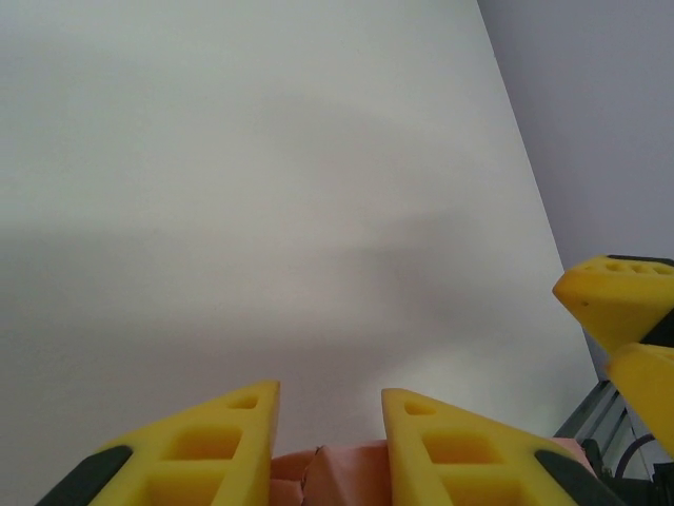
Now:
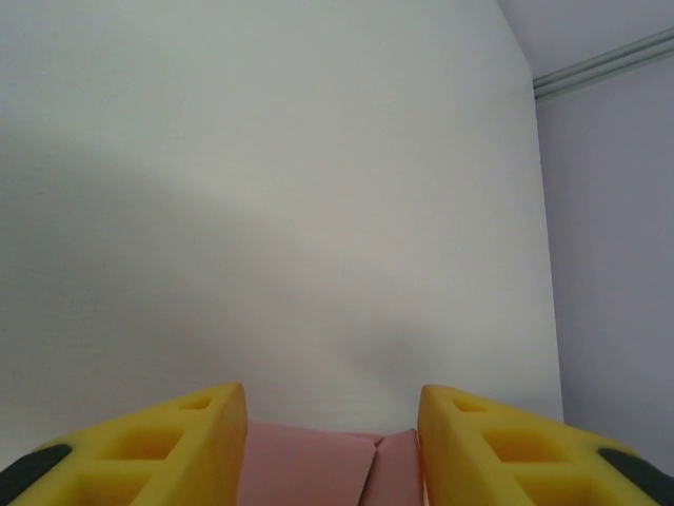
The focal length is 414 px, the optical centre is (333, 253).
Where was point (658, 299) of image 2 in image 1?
[649, 175]
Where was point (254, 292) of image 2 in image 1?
[113, 357]
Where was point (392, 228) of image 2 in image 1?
[306, 204]
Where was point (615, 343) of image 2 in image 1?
[614, 233]
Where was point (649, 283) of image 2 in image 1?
[636, 160]
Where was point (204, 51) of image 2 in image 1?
out of view
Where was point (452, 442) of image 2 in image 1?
on the gripper
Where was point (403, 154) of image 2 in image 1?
[301, 110]
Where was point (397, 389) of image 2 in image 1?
[360, 387]
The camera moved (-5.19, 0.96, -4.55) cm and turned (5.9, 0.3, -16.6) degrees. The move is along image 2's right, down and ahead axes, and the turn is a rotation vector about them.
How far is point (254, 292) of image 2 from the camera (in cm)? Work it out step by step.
Same point in image 1: (113, 357)
Lens distortion: small
Without the rotation = (113, 357) rotated by (-5.9, -0.3, 16.6) degrees = (78, 333)
Shift in x = 78 - 254 = -176 px
Pixels from centre = 78 - 333 = -255 px
Depth = (focal length × move right - pixels from centre × move ahead) / shift = (414 × (-5.19) - (-255) × (-4.55)) / (-176) = (-2148.66 - 1160.25) / (-176) = -3308.91 / (-176) = 18.8 cm
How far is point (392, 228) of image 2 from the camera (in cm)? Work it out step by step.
Same point in image 1: (306, 204)
Lens distortion: small
Without the rotation = (306, 204) rotated by (-5.9, -0.3, 16.6) degrees = (313, 240)
Shift in x = 313 - 392 = -79 px
Pixels from centre = 313 - 333 = -20 px
Depth = (focal length × move right - pixels from centre × move ahead) / shift = (414 × (-5.19) - (-20) × (-4.55)) / (-79) = (-2148.66 - 91) / (-79) = -2239.66 / (-79) = 28.4 cm
